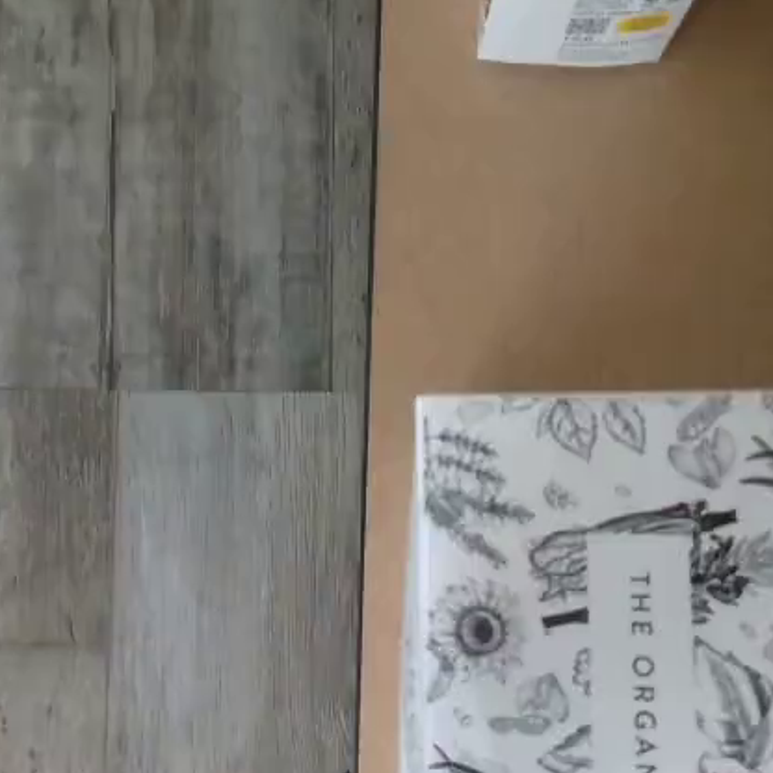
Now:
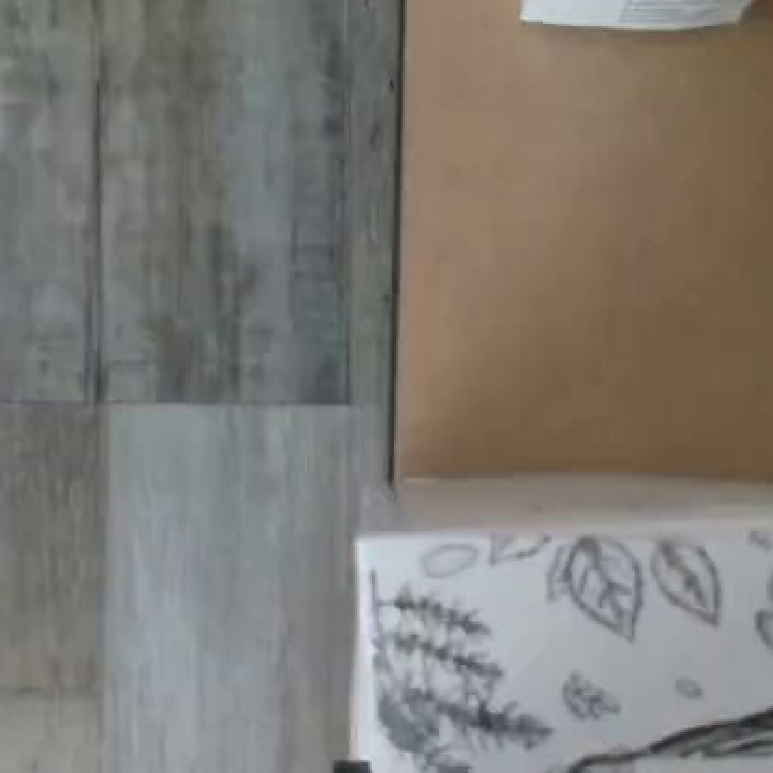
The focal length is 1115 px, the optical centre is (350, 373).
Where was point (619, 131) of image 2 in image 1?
[559, 150]
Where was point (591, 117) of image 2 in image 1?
[536, 139]
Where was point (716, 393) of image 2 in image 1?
[640, 369]
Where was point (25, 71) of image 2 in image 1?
[50, 102]
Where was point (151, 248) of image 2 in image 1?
[158, 255]
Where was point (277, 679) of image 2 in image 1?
[266, 633]
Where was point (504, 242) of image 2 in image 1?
[463, 242]
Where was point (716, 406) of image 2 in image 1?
[640, 380]
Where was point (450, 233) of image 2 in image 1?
[417, 234]
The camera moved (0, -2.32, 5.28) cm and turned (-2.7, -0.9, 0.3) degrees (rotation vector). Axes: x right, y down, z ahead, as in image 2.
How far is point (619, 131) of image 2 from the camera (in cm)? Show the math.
Same point in image 1: (559, 150)
Lens distortion: small
With the camera's turn undone = (559, 150) rotated by (2.7, 0.9, -0.3) degrees = (578, 93)
Parallax in x = 578 - 619 = -41 px
Pixels from centre = 578 - 350 = 228 px
Depth = (focal length * move right - pixels from centre * move ahead) / parallax = (1115 * 0 - 228 * 5.28) / (-41) = (0 - 1203.84) / (-41) = -1203.84 / (-41) = 29.4 cm
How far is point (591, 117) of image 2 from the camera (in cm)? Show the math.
Same point in image 1: (536, 139)
Lens distortion: small
With the camera's turn undone = (536, 139) rotated by (2.7, 0.9, -0.3) degrees = (555, 82)
Parallax in x = 555 - 591 = -36 px
Pixels from centre = 555 - 350 = 205 px
Depth = (focal length * move right - pixels from centre * move ahead) / parallax = (1115 * 0 - 205 * 5.28) / (-36) = (0 - 1082.4) / (-36) = -1082.4 / (-36) = 30.1 cm
